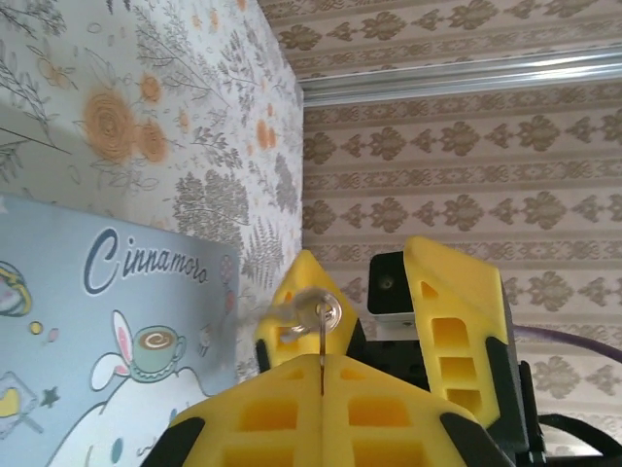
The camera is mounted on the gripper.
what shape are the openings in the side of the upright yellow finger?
they're mostly rectangular with slightly rounded corners, plus a smaller triangular one near the top.
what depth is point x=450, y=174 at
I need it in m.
around 0.705 m
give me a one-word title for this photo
gripper
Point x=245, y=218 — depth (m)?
around 0.445 m
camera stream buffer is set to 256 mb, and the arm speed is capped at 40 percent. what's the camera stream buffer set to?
256 mb
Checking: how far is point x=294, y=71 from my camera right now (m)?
around 0.732 m
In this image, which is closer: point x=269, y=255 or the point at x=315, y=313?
the point at x=315, y=313
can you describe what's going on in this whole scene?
a yellow and black gripper is holding a small, shiny, translucent-looking object between its fingers. below it is a light blue mat with a cartoon character on it, lying on a surface with a floral and leaf print. patterned beige and brown wallpaper or fabric fills the right side.
